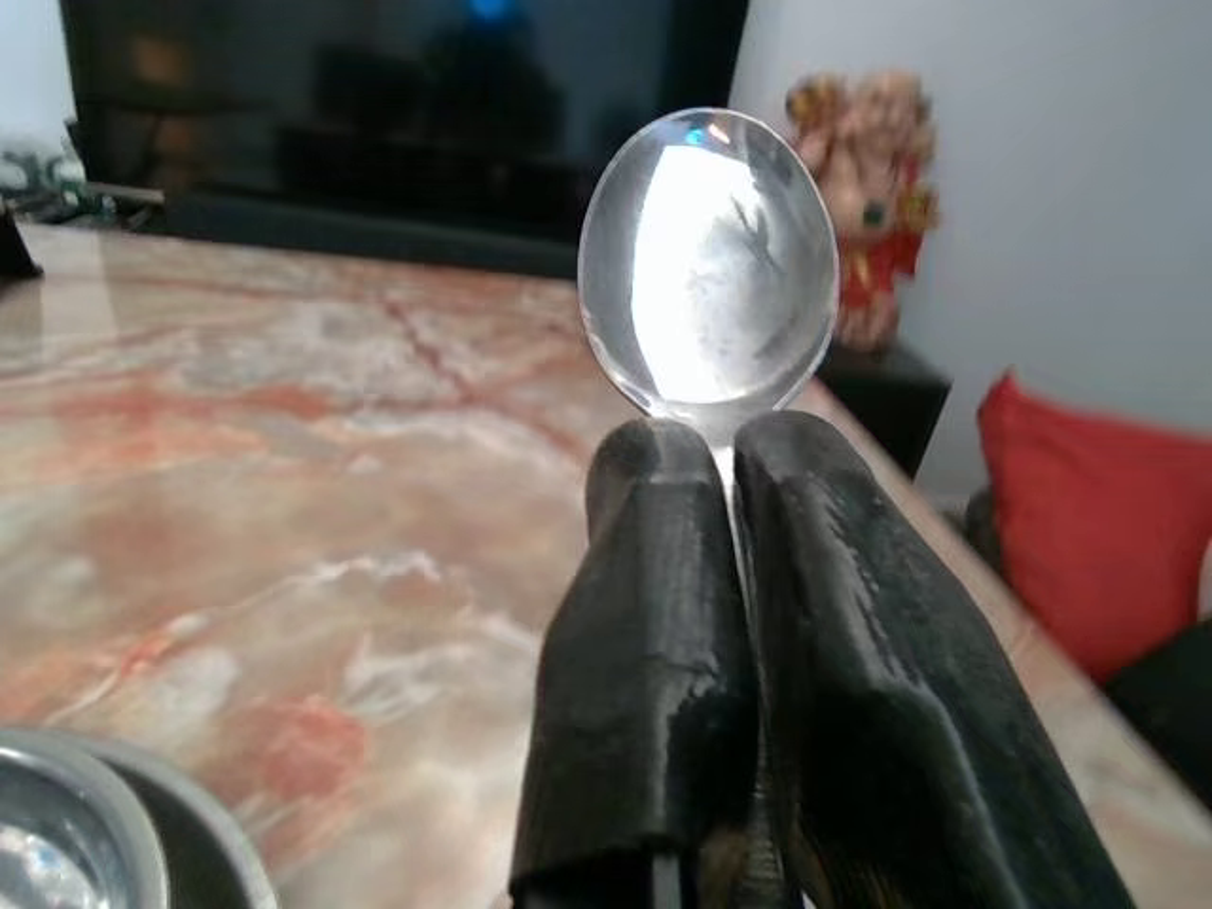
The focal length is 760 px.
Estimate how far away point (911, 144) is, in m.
1.337
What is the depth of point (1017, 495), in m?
0.872
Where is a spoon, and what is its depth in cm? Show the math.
Location: (711, 262)
Edge pixels: (579, 249), (817, 363)
Size in the image = √((817 - 579)² + (363 - 249)²) = 264 px
True size ≈ 4.2 cm
Depth = focal length · true size / size in the image = 760 · 4.2 / 264 = 12.1 cm
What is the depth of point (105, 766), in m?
0.191
